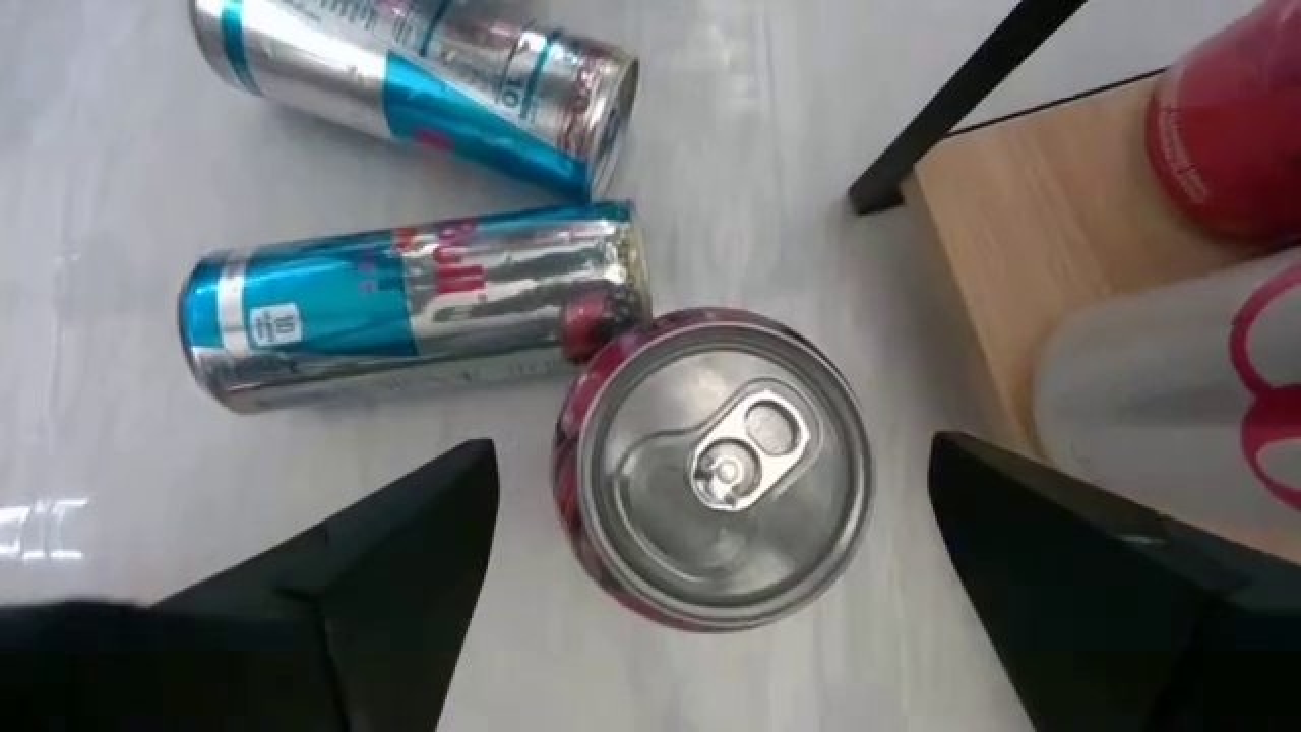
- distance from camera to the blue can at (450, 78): 197 millimetres
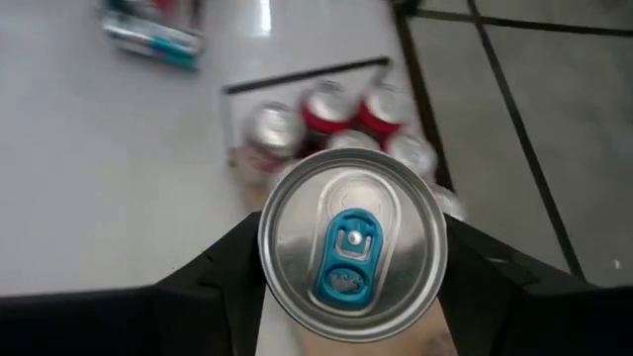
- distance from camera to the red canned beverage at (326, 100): 356 millimetres
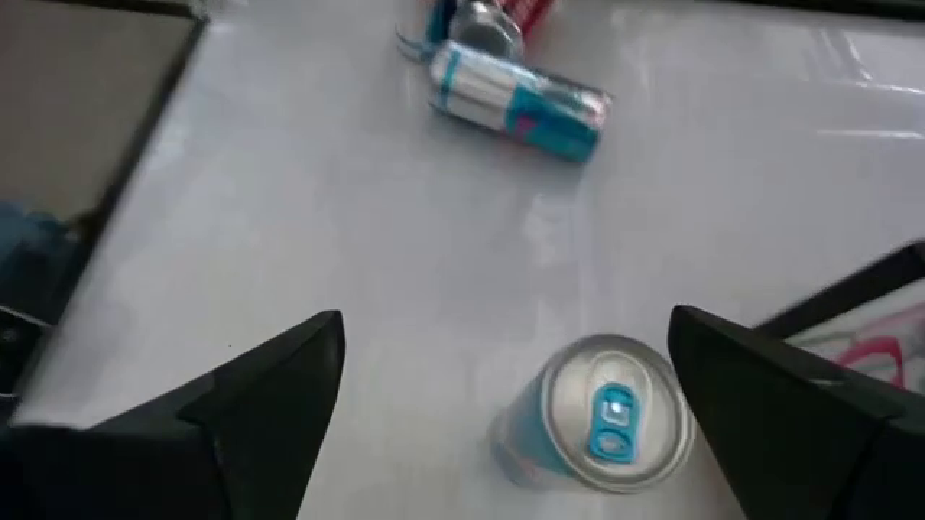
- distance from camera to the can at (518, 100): 331 millimetres
